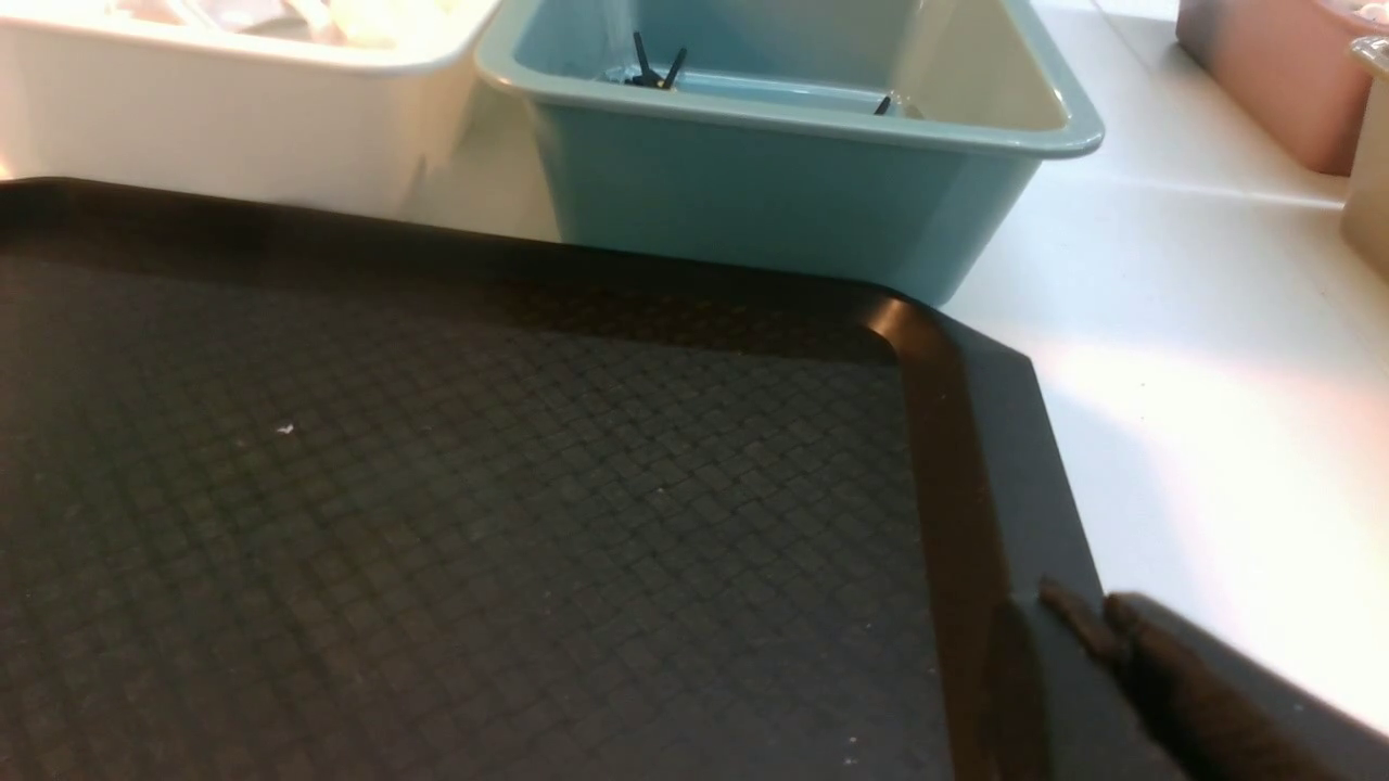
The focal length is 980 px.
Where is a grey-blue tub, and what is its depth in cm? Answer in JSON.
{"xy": [782, 184], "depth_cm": 36.9}
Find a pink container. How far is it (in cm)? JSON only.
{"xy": [1281, 75], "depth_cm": 58.6}
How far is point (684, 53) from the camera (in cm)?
58.6
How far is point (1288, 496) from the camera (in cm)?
34.8
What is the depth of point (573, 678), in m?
0.262
